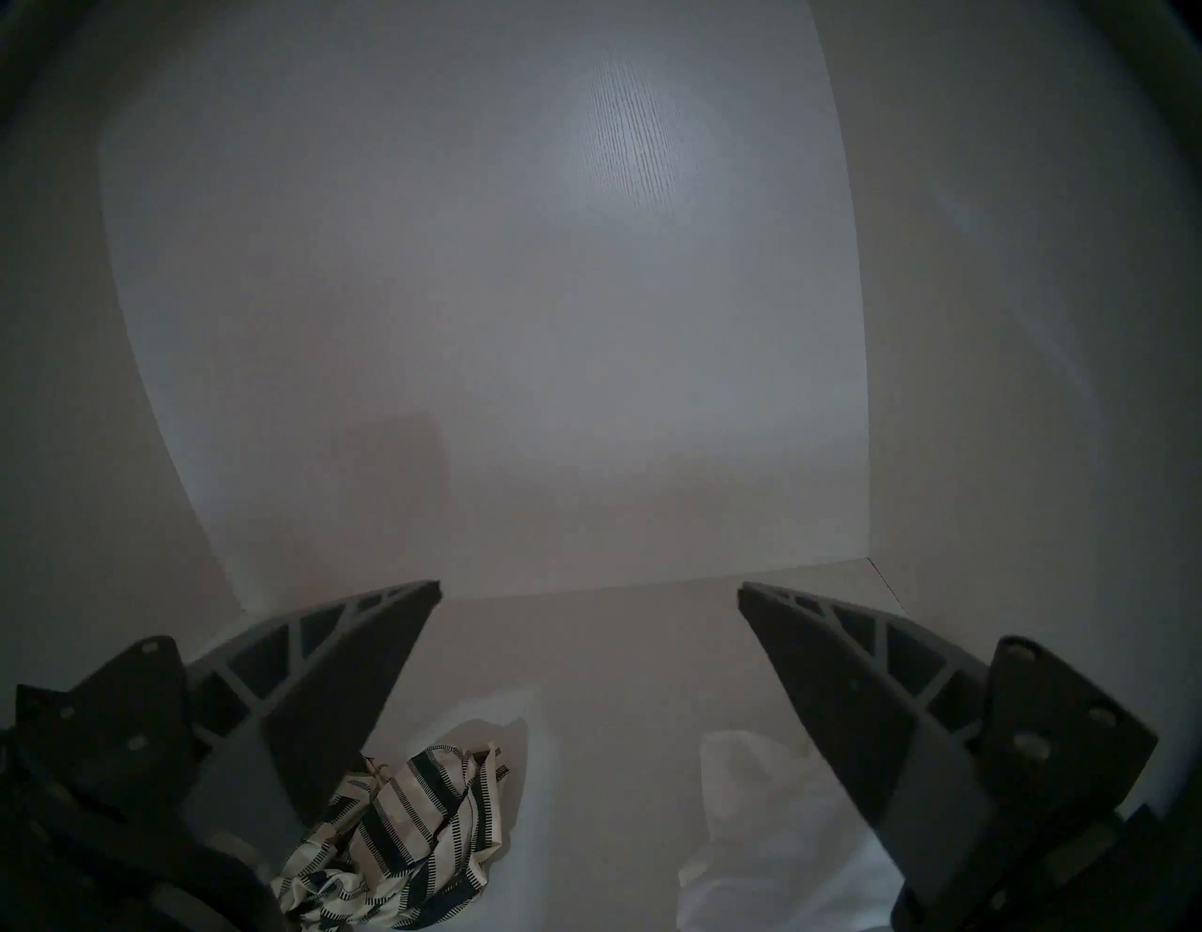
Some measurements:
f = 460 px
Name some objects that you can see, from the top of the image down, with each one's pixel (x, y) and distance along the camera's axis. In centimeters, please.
striped cloth: [410, 848]; 25.7 cm
white cloth: [788, 848]; 23.1 cm

